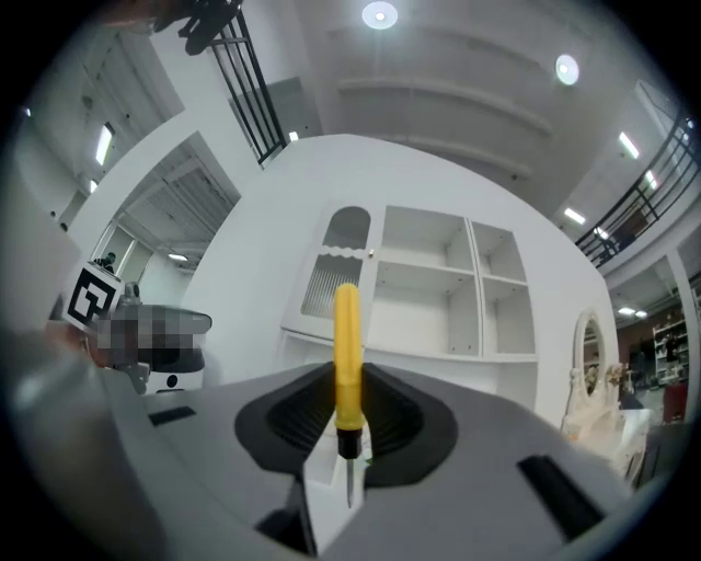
Guess how far the spot at pixel (225, 230) is from the lens. Answer in metres. Number only.
1.18
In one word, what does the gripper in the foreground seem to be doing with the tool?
Holding
which is deeper the spot at pixel (471, 187) or the grip near (346, 426)
spot at pixel (471, 187)
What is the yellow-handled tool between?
It is between the two black fingers of the gripper.
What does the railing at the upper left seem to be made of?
It seems to be made of black metal.
Checking: how far is the spot at pixel (461, 179) from my camera right now? Answer in metres. Number only.
1.22
